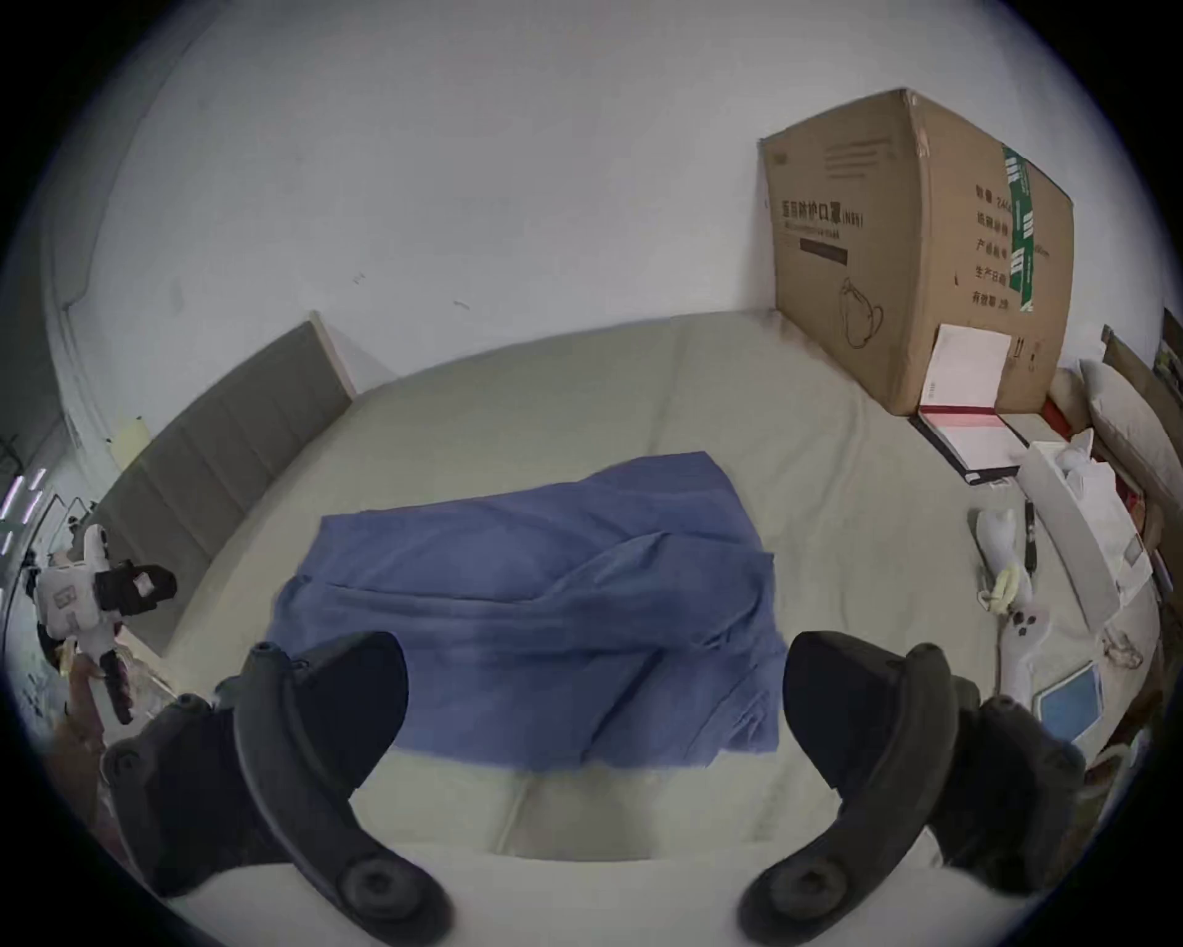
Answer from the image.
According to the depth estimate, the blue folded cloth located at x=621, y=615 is 27.9cm from the camera.
